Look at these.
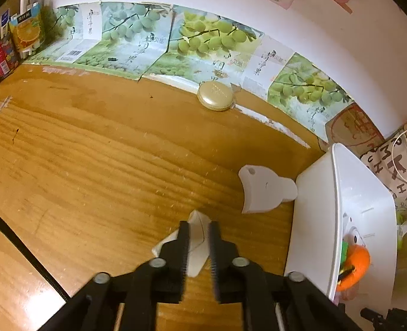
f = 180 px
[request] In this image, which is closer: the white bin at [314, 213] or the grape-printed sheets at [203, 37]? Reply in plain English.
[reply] The white bin is closer.
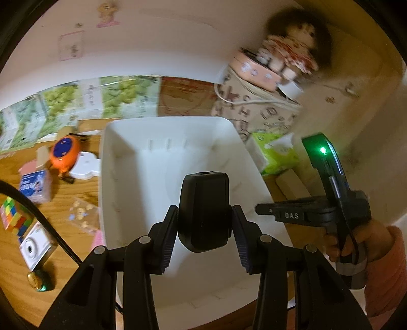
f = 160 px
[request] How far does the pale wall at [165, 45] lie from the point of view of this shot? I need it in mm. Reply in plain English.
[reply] I'd estimate 260 millimeters.
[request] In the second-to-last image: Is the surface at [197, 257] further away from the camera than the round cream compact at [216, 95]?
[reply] No.
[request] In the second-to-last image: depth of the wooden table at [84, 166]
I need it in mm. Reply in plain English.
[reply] Estimated at 177 millimeters.
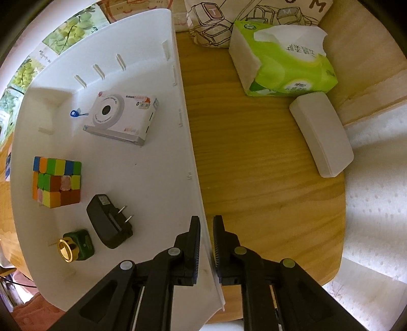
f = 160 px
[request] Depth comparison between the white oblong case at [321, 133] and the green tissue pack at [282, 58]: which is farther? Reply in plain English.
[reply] The white oblong case is further away.
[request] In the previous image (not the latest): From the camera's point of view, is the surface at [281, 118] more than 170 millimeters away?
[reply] Yes.
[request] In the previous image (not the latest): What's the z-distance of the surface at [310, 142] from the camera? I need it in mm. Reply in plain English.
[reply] I'd say 145 millimeters.
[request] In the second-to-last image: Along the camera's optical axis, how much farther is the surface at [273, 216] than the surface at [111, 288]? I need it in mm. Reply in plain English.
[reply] I'd say 170 millimeters.
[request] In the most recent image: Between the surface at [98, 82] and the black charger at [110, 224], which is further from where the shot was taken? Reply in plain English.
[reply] The surface at [98, 82] is further away.
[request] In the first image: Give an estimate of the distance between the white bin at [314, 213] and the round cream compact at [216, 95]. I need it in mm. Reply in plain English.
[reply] Estimated: 202 millimeters.
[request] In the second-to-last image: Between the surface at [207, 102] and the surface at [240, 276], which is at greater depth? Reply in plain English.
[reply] That would be the surface at [207, 102].
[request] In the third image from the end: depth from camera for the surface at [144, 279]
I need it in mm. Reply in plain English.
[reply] About 61 millimeters.
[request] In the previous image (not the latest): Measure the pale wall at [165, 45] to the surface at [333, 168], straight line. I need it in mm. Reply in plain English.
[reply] About 380 millimeters.
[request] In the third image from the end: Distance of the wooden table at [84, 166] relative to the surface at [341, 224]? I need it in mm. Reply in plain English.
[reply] Estimated: 277 millimeters.
